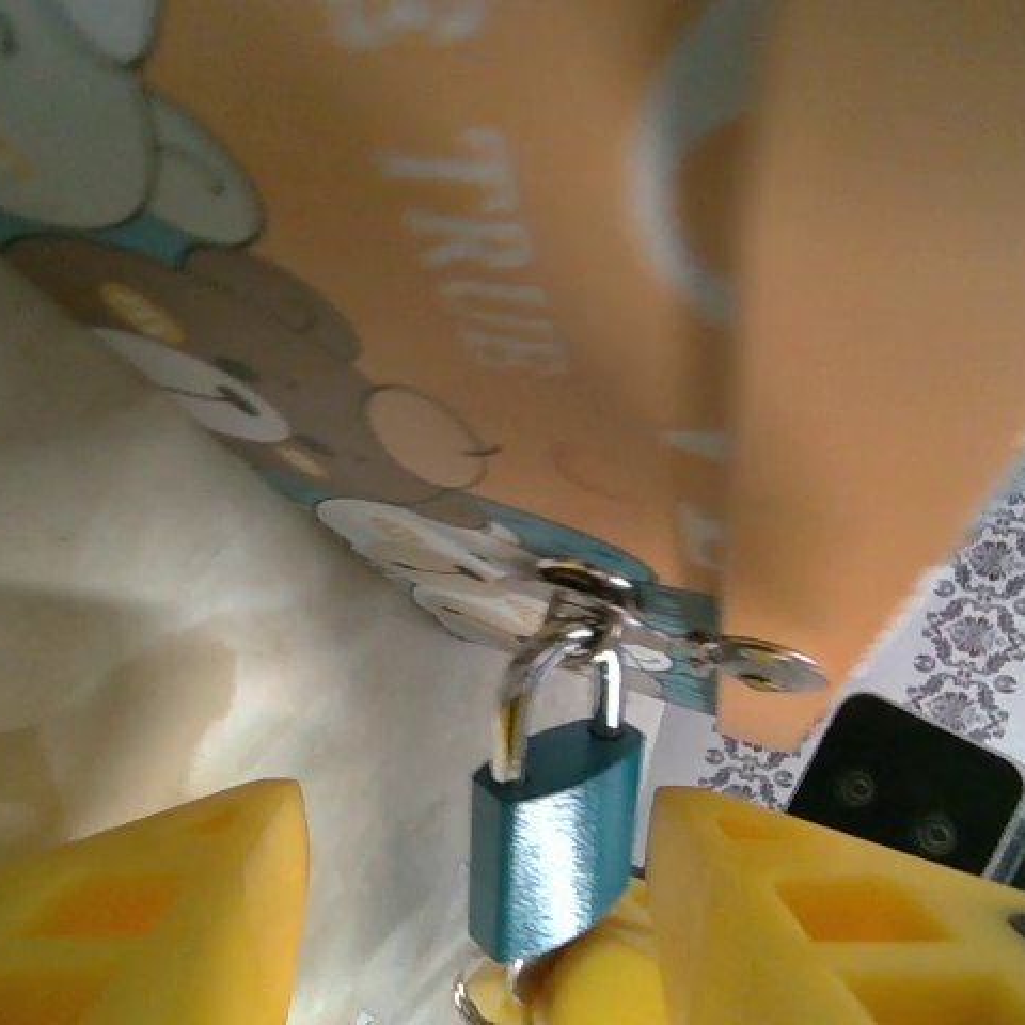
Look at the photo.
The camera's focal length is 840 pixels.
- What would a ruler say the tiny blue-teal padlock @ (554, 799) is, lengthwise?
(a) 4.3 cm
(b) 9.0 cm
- (a) 4.3 cm
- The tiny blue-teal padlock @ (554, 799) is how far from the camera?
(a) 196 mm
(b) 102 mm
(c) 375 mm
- (b) 102 mm
